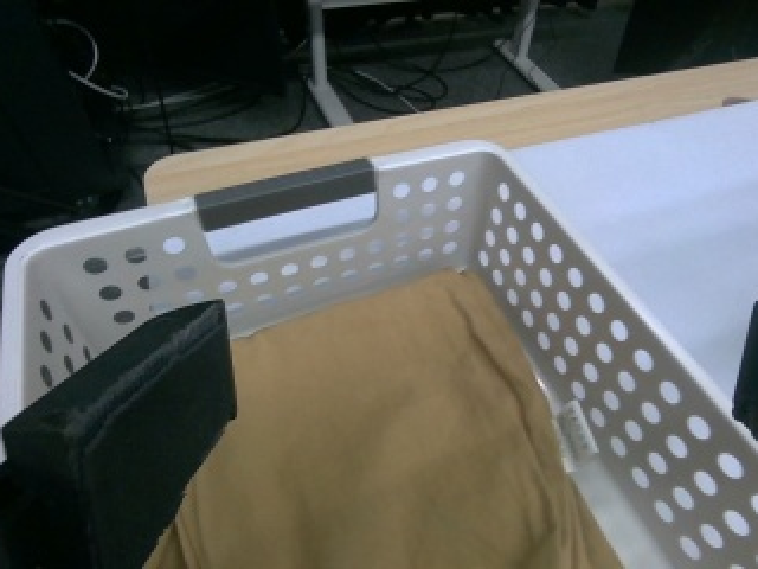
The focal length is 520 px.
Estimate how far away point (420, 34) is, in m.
1.936
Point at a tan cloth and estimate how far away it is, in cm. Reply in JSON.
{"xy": [384, 463], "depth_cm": 21.1}
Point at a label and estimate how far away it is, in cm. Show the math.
Pixel: (576, 439)
Edge pixels: (564, 406), (582, 460)
Apparent size = √((582 - 564)² + (460 - 406)²) = 57 px
Real size ≈ 2.3 cm
Depth = focal length · real size / apparent size = 520 · 2.3 / 57 = 21.0 cm
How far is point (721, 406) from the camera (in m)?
0.171
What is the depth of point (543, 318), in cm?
25.1
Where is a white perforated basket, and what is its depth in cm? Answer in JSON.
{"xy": [697, 503], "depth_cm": 18.9}
